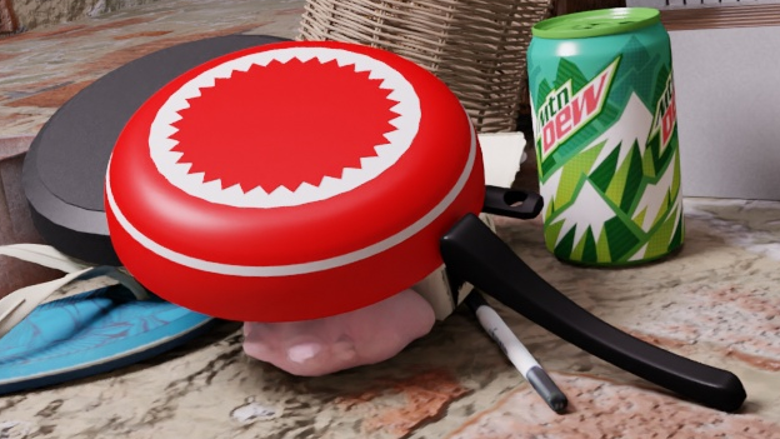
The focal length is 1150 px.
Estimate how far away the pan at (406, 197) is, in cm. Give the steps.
Opposite edges: (131, 273), (741, 383)
True span parallel to the image plane ≈ 31.7 cm
Span in the image = √((741 - 131)² + (383 - 273)²) = 620 px
Depth = focal length × true span / span in the image = 1150 × 31.7 / 620 = 58.8 cm
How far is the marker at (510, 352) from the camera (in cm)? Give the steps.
Opposite edges: (468, 294), (566, 412)
True span parallel to the image plane ≈ 7.9 cm
Span in the image = √((566 - 468)² + (412 - 294)²) = 153 px
Depth = focal length × true span / span in the image = 1150 × 7.9 / 153 = 59.4 cm
